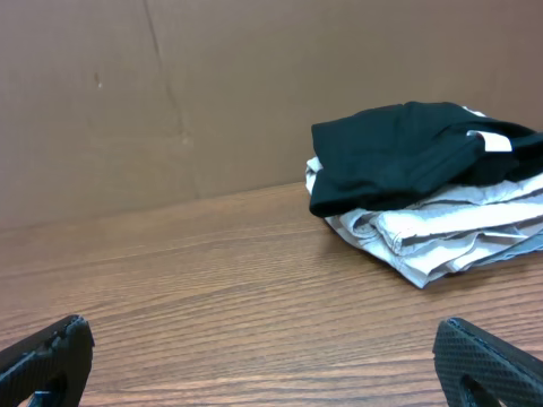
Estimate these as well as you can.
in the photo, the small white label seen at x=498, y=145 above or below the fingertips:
above
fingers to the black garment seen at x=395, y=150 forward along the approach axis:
32.3 centimeters
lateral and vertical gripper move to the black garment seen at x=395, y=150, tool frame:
14.5 centimeters right, 4.6 centimeters down
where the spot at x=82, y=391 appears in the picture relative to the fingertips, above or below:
below
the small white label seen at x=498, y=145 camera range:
33.1 centimeters
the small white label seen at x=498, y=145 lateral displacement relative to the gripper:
21.3 centimeters right
